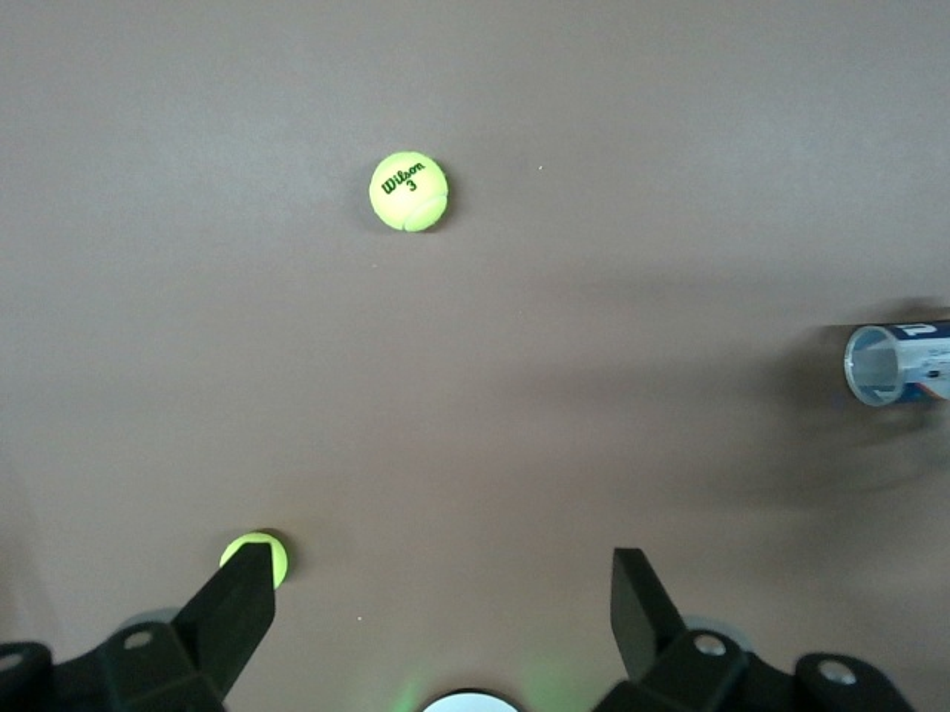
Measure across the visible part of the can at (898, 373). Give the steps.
Actual span ~ 7.3 cm
Opposite edges: (896, 325), (900, 402)
Apparent span = sqrt((900 - 896)**2 + (402 - 325)**2) = 77 px
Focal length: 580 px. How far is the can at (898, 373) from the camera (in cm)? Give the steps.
Depth = focal length * actual span / apparent span = 580 * 7.3 / 77 = 55.0 cm
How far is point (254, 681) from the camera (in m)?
0.68
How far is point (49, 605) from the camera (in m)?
0.66
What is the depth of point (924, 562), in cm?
63.8
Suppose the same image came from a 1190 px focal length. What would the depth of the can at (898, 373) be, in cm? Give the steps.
Depth = focal length * actual span / apparent span = 1190 * 7.3 / 77 = 112.8 cm
